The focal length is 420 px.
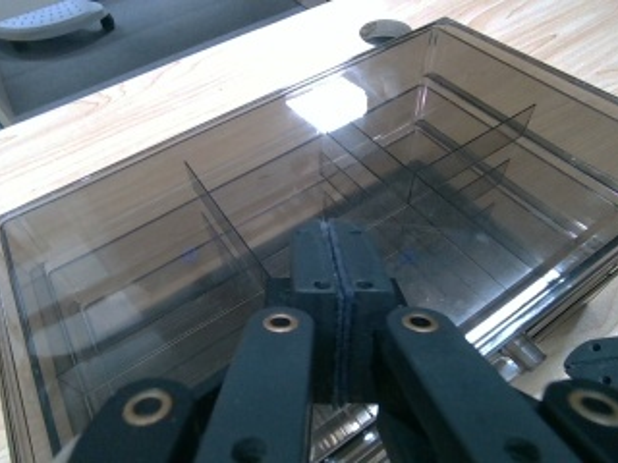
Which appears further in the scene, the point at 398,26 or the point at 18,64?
the point at 18,64

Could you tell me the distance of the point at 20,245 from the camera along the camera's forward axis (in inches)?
5.75

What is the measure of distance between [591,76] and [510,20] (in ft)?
0.331

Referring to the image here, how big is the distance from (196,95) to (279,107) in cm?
19.3

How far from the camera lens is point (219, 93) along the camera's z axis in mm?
348

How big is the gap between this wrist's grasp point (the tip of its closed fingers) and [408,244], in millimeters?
145

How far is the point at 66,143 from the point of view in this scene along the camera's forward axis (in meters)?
0.317

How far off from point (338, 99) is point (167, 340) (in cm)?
14.5

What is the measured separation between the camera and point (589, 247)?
0.128m

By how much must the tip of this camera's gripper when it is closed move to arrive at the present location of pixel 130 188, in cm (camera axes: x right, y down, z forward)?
(-7.5, -2.4, 5.2)

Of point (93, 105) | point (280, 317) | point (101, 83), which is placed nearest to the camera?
point (280, 317)

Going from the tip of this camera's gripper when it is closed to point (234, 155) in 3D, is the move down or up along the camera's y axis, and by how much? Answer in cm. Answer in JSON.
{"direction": "up", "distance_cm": 4.1}

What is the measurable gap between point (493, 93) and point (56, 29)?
1656mm

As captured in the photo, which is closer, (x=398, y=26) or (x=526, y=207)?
(x=526, y=207)

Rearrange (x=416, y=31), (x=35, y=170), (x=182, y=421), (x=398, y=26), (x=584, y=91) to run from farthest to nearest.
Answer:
1. (x=398, y=26)
2. (x=35, y=170)
3. (x=416, y=31)
4. (x=584, y=91)
5. (x=182, y=421)

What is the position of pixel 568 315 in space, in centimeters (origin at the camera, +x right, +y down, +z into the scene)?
(13.5, 4.4, 22.7)

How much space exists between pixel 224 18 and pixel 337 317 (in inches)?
66.00

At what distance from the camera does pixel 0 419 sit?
19.7cm

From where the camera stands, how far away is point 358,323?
82 mm

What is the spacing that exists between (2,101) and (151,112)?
1.183m

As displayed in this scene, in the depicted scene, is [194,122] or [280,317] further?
[194,122]

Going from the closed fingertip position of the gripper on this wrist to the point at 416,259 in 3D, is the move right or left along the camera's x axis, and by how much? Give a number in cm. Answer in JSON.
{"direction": "right", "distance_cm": 5.7}

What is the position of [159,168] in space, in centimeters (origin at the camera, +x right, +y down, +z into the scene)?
(-6.1, -2.6, 16.8)

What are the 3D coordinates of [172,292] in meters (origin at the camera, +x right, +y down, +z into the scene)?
(-0.072, 0.032, 0.218)

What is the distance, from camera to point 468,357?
0.211 ft

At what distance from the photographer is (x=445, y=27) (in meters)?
0.211

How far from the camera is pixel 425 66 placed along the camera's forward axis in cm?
22.7
